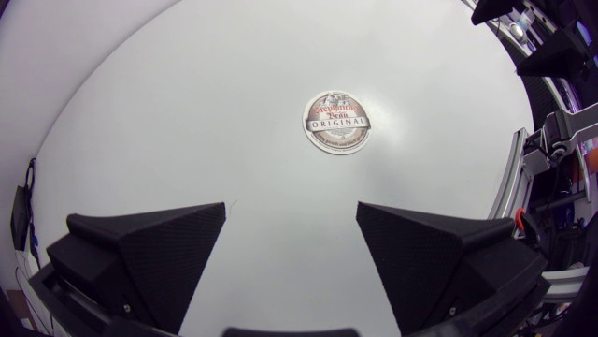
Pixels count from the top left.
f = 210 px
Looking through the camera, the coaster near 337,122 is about 0.292 m away.
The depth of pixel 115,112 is 0.318 m.
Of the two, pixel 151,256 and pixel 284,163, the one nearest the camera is pixel 151,256.
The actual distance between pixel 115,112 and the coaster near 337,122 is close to 0.422 m.
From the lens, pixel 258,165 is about 0.275 m away.
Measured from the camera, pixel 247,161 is 0.277 m away.
